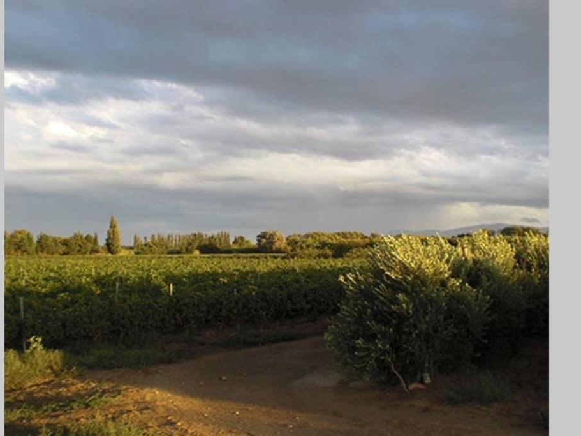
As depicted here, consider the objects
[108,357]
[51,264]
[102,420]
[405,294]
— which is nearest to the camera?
[102,420]

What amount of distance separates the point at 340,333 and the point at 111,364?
17.3ft

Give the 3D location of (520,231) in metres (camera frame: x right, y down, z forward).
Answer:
(8.27, 0.49, 20.57)

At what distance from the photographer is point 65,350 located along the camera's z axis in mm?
13597

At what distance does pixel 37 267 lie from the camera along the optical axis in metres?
24.1

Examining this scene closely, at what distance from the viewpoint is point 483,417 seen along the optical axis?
750 centimetres

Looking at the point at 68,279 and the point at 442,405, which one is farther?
the point at 68,279

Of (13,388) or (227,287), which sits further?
(227,287)

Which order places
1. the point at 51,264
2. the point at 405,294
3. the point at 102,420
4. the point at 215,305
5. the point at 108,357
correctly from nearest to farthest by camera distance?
1. the point at 102,420
2. the point at 405,294
3. the point at 108,357
4. the point at 215,305
5. the point at 51,264

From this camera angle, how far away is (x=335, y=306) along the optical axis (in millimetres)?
20170

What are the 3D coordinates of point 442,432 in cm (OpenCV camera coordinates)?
(187, 264, 699)

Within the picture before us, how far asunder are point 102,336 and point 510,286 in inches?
411

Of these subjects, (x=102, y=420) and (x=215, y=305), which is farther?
(x=215, y=305)

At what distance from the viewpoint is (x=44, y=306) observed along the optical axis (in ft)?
46.8

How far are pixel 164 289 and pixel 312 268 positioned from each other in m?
6.79

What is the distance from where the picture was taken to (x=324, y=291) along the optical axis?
19.7m

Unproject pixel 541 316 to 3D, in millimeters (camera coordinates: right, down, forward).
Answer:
(4667, 1826, 10609)

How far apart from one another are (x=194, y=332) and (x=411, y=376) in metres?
9.29

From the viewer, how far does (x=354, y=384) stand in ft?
30.8

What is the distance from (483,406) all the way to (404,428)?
1423mm

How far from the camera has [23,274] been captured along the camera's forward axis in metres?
19.3

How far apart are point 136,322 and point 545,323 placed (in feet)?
33.8

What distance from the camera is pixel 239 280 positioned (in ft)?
60.9
